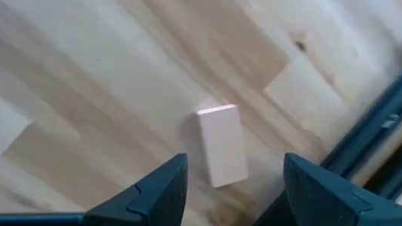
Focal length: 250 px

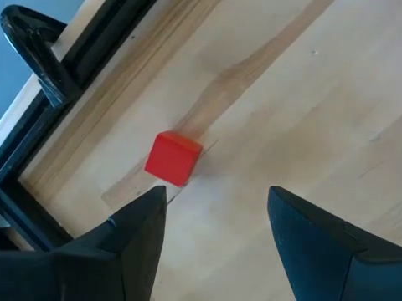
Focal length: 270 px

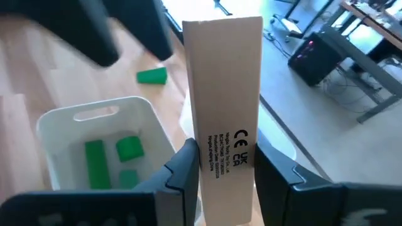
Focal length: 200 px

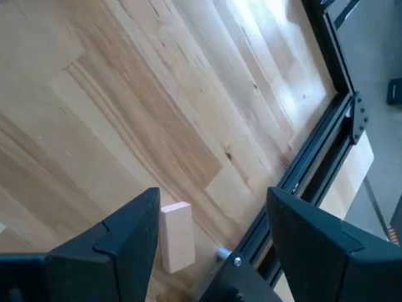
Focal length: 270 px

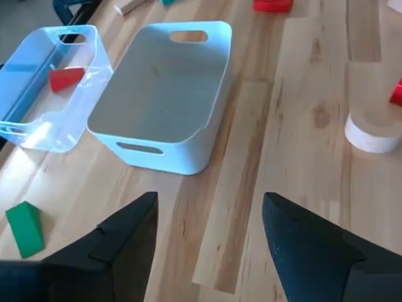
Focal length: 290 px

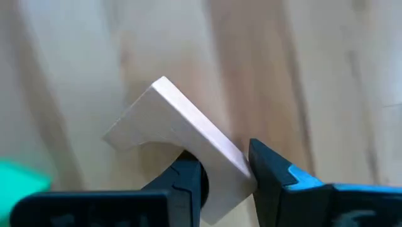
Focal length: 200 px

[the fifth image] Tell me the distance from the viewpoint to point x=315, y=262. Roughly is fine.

7 cm

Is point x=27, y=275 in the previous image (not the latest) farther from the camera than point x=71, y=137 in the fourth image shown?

no

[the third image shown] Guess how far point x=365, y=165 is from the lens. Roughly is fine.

212 cm

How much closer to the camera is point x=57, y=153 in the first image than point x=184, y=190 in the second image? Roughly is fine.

3 cm

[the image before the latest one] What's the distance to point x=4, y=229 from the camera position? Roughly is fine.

37 cm

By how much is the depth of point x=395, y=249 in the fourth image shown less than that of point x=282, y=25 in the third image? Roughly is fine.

343 cm

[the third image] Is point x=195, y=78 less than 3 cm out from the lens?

no

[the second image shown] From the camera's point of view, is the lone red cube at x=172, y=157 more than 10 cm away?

yes

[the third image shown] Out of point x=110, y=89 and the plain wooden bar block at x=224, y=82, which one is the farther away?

point x=110, y=89

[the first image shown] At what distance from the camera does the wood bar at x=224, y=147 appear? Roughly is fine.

19 cm

